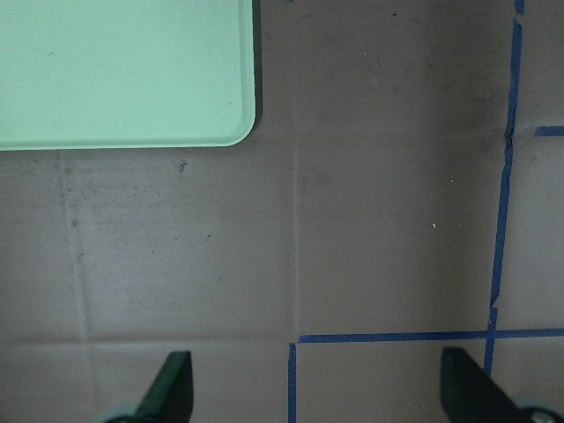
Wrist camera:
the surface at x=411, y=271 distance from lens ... 465 millimetres
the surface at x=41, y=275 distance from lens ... 458 millimetres
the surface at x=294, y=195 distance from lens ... 445 millimetres
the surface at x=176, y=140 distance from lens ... 430 millimetres
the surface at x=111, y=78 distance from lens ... 416 millimetres
